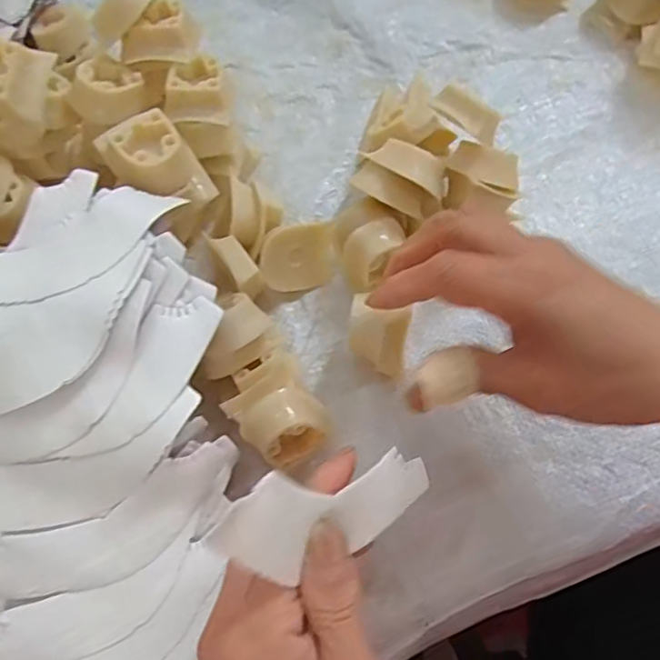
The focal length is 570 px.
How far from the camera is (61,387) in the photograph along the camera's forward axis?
0.240 meters

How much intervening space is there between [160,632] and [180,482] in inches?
2.87

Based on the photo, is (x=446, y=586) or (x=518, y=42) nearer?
(x=446, y=586)

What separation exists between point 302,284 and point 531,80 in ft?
0.746

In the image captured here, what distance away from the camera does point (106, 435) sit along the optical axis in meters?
0.248

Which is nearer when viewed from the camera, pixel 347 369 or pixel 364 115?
pixel 347 369

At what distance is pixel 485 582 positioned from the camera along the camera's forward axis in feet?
0.930

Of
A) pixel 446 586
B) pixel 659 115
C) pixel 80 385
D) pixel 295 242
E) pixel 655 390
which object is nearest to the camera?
pixel 655 390

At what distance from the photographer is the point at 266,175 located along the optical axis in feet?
1.267

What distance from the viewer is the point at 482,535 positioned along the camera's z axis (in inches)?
11.48

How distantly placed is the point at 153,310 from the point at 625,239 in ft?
0.943

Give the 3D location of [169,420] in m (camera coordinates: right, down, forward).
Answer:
(-0.070, 0.039, 0.251)

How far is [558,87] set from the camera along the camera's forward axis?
1.329ft

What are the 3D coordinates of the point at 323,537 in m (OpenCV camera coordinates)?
(-0.002, 0.070, 0.193)

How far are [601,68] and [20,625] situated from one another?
0.482m

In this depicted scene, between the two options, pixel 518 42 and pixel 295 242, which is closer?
pixel 295 242

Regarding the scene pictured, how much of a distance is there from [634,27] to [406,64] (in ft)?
0.553

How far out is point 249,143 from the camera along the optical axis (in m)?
0.399

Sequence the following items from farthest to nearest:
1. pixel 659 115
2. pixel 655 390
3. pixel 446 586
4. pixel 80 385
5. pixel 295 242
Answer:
pixel 659 115
pixel 295 242
pixel 446 586
pixel 80 385
pixel 655 390

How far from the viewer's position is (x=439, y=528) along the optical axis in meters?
0.293

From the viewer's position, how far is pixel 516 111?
399mm

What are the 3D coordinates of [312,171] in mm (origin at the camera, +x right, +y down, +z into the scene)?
(-12, -107, 388)
